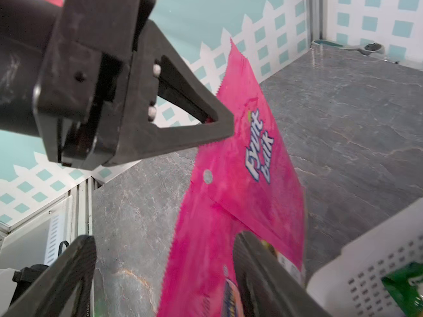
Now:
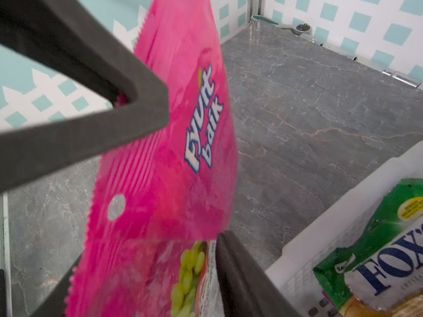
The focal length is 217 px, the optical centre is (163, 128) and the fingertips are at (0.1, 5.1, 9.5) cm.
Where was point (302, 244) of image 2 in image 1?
[366, 246]
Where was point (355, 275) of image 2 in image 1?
out of view
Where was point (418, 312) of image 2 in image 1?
out of view
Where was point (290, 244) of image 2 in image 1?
[350, 245]
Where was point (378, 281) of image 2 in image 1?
out of view
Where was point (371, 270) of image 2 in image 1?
out of view
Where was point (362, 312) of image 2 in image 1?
out of view
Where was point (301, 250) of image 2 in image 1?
[364, 252]
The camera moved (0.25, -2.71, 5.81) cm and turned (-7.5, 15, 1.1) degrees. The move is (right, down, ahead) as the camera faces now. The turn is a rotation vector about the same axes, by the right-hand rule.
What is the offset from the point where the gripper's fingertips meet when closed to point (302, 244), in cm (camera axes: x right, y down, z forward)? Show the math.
Same point in image 1: (366, 246)
Lens distortion: small
Without the rotation = (366, 246) rotated by (7.5, -15, -1.1) degrees = (273, 193)
Shift in y = 193 - 244 = -51 px
Pixels from centre = 193 - 128 = 65 px
Depth = (focal length × move down - pixels from centre × move ahead) / shift = (217 × (-2.71) - 65 × 5.81) / (-51) = (-588.07 - 377.65) / (-51) = -965.72 / (-51) = 18.9 cm
Right of the camera ≈ 12.2 cm
Down from the camera ≈ 9.4 cm
Offset = (right, down, depth) - fingertips = (12.2, 9.4, 18.9) - (0.1, 5.1, 9.5) = (12.1, 4.3, 9.4) cm
Is that point where the fingertips would close? no
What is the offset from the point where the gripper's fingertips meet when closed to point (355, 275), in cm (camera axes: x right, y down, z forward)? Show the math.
Same point in image 1: out of view, so can't triangulate
Estimated depth ≈ 18.5 cm
Right of the camera ≈ 16.4 cm
Down from the camera ≈ 11.7 cm
Offset = (right, down, depth) - fingertips = (16.4, 11.7, 18.5) - (0.1, 5.1, 9.5) = (16.3, 6.6, 9.0) cm
Is that point where the fingertips would close? no
